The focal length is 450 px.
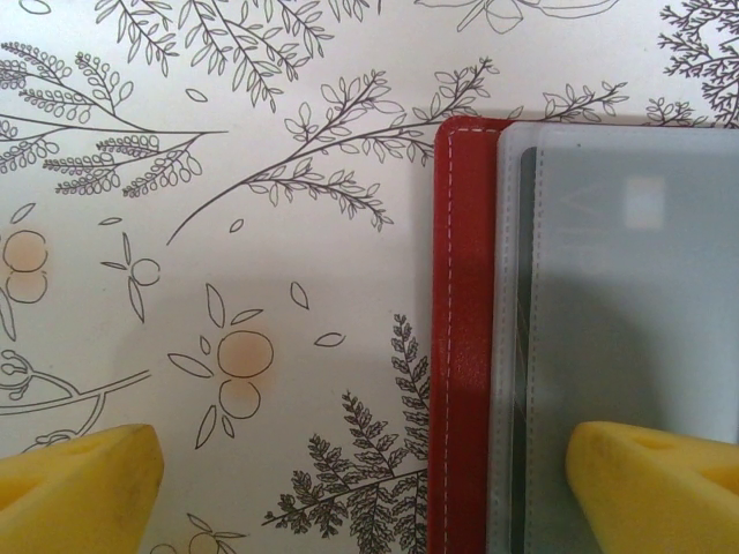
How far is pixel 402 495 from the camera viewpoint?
9.9 centimetres

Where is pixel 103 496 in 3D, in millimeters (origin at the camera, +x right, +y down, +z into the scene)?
(-43, 35, 70)

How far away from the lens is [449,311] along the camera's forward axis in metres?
0.097

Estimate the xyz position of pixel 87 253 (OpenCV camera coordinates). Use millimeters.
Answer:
(-68, -6, 105)

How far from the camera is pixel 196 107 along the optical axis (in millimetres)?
108

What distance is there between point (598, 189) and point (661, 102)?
0.035m

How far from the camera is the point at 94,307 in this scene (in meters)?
0.104

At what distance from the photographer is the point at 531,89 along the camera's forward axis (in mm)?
108

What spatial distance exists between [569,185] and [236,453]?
93 mm

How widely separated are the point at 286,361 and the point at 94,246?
0.175 ft

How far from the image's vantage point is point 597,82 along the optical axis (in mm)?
108

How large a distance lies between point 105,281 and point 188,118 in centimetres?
4.3

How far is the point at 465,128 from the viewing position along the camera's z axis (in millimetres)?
100

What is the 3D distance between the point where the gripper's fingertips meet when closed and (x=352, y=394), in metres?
0.013

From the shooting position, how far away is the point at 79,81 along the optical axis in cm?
10.9

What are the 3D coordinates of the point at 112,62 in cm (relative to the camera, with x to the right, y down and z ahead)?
(-6.4, -5.3, 10.9)

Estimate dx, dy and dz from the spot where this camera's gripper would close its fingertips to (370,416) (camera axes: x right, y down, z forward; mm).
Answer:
(-3, -3, 7)

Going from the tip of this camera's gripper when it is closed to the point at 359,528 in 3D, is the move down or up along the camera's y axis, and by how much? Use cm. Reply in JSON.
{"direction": "down", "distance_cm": 2.1}

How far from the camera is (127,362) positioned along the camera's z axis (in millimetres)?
103

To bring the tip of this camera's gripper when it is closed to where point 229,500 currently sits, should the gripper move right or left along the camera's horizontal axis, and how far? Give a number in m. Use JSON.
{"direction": "left", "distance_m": 0.034}

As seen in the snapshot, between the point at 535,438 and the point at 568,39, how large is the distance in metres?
0.094

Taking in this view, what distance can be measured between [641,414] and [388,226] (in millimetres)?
68
